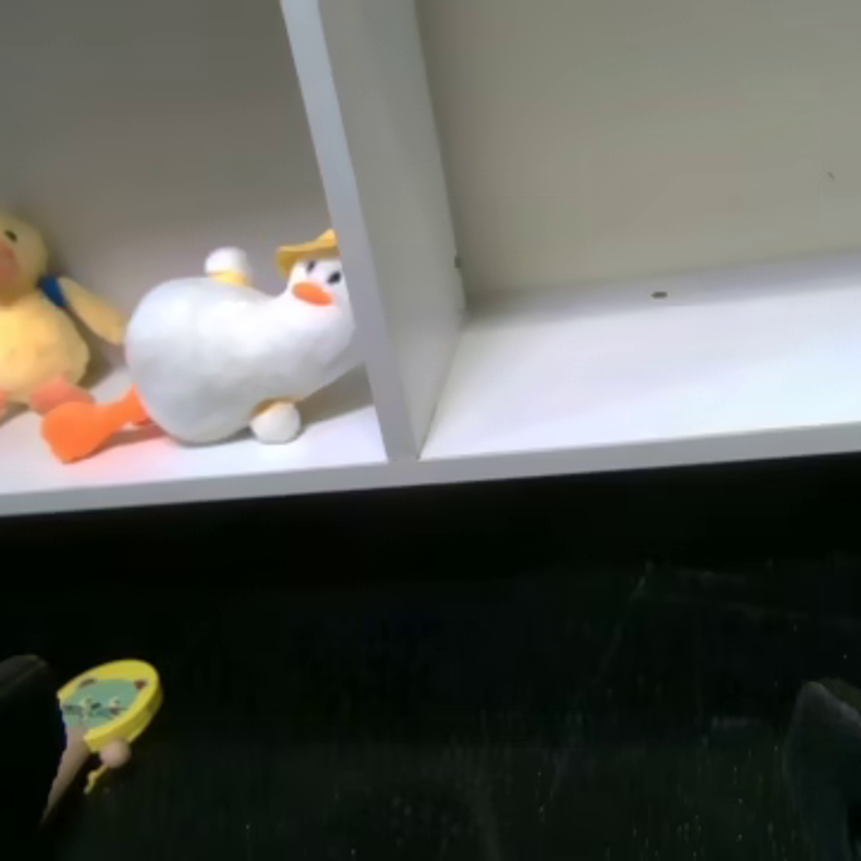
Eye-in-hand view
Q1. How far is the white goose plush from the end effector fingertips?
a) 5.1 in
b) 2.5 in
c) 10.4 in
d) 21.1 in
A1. c

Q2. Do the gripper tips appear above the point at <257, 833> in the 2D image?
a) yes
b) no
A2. a

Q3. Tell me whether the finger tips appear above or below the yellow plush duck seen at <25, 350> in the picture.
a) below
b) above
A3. a

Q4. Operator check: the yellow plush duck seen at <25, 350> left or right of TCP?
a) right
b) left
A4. b

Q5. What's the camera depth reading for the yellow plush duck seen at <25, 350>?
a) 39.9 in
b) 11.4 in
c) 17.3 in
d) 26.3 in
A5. c

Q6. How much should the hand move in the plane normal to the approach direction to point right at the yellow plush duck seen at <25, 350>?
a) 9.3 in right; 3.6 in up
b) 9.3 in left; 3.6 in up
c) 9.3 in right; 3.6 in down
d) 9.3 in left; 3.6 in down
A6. d

